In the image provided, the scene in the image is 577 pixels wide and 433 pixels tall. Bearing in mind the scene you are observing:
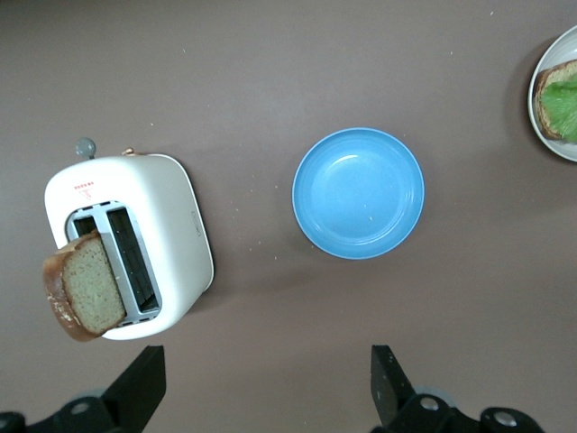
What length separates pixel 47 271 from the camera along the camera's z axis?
34.1 cm

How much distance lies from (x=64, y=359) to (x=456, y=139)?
75.5 centimetres

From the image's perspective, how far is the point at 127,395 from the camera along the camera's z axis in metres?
0.116

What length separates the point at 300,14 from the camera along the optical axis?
50.6 cm

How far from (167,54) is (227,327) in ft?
1.456

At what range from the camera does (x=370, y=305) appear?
58.0 centimetres

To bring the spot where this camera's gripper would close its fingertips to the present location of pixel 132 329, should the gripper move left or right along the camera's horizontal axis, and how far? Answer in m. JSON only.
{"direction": "left", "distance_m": 0.183}

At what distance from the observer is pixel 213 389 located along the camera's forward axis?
0.614 m

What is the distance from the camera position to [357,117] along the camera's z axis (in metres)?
0.530

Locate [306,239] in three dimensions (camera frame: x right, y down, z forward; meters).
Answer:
(0.024, 0.031, 0.564)

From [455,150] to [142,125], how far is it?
1.588 ft

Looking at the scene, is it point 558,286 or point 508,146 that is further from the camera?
point 558,286

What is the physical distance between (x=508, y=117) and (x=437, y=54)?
14.4 centimetres

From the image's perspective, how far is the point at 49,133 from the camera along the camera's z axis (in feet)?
1.779

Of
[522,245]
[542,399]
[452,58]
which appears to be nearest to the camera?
[452,58]

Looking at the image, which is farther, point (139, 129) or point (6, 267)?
point (6, 267)

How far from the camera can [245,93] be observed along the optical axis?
526 millimetres

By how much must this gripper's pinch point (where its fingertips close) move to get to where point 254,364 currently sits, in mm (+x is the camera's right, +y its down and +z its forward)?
(-53, 188, 439)

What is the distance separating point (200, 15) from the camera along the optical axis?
50.9 centimetres

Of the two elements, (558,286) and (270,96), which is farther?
(558,286)

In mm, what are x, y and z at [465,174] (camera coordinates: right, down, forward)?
(271, -71, 541)

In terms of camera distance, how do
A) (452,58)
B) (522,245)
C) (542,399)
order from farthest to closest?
1. (542,399)
2. (522,245)
3. (452,58)

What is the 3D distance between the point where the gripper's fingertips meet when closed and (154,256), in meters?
0.285

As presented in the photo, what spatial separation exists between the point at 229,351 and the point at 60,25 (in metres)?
0.572

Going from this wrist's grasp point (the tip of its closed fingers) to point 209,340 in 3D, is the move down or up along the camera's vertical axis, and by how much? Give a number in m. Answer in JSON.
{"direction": "down", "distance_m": 0.144}

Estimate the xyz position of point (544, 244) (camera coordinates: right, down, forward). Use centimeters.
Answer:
(40.8, 4.0, 55.7)

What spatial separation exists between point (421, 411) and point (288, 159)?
46.9 cm
